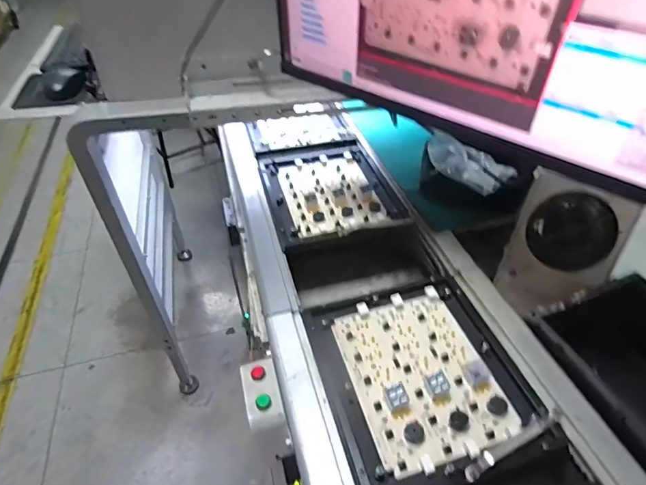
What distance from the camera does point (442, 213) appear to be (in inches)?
28.43

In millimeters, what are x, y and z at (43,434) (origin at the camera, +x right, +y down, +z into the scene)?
(-817, 566, 1183)

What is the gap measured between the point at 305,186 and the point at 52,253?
1.50 m

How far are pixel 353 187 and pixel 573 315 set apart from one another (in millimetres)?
436

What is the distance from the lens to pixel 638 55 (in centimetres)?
34.1

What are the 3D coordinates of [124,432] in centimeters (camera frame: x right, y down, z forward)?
(-59.0, 56.8, 119.7)

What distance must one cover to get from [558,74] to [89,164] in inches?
28.79

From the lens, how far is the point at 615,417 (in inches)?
16.15

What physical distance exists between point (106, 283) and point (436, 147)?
143.5 centimetres

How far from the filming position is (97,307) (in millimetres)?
1551

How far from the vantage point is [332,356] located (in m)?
0.50

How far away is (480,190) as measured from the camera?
2.128 ft

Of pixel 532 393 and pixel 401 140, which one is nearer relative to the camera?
pixel 532 393

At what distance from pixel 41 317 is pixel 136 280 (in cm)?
84.3

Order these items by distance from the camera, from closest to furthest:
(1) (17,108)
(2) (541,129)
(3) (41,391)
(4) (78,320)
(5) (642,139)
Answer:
(5) (642,139)
(2) (541,129)
(1) (17,108)
(3) (41,391)
(4) (78,320)

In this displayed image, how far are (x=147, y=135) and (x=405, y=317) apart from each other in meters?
1.05

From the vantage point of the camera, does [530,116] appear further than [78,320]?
No

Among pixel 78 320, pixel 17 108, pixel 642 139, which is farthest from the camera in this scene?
pixel 78 320

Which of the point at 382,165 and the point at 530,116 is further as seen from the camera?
the point at 382,165

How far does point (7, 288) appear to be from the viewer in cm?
163.2

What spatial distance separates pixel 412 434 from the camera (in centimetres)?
43.1

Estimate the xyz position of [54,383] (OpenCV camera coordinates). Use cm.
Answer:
(-86.0, 45.7, 131.1)

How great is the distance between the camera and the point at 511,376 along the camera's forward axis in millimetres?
473
